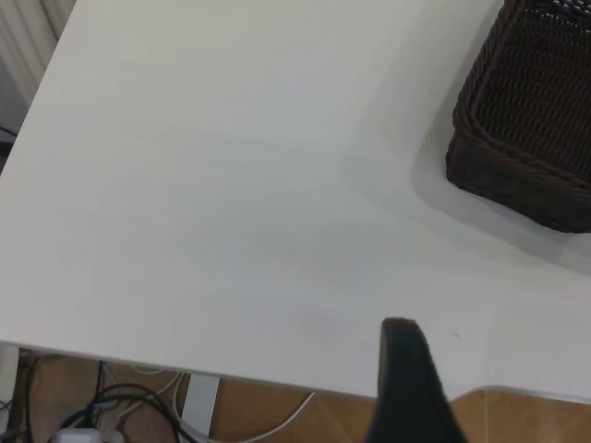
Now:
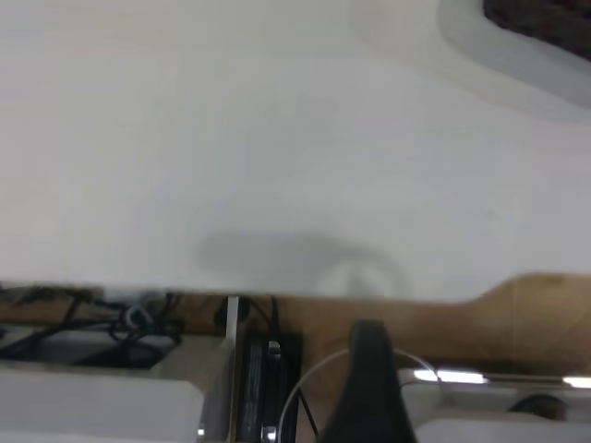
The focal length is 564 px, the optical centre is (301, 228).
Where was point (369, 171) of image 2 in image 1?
[353, 284]
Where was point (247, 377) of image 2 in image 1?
on the gripper
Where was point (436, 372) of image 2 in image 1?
out of view
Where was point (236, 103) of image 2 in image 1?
[245, 220]
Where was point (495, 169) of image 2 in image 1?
[459, 294]
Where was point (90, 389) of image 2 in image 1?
out of view
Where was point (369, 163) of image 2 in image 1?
[353, 278]
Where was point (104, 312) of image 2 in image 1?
out of view
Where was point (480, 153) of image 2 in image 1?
[447, 280]
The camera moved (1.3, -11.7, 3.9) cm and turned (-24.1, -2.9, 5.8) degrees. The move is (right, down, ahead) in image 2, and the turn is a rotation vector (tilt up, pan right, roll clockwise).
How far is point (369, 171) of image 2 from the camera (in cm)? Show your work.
Same point in image 1: (353, 284)
Lens distortion: small
Corrected for the turn = (353, 284) rotated by (24.1, 2.9, -5.8) degrees = (379, 32)
Disparity in y = 32 - 171 = -139 px
Pixels from centre = 32 - 228 = -196 px
Depth = (focal length * move down - pixels from centre * move ahead) / disparity = (564 * (-11.7) - (-196) * 3.9) / (-139) = (-6598.8 - (-764.4)) / (-139) = -5834.4 / (-139) = 42.0 cm
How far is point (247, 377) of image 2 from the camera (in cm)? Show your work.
Same point in image 1: it moves with the camera, so can't triangulate
Estimated depth: about 9.8 cm
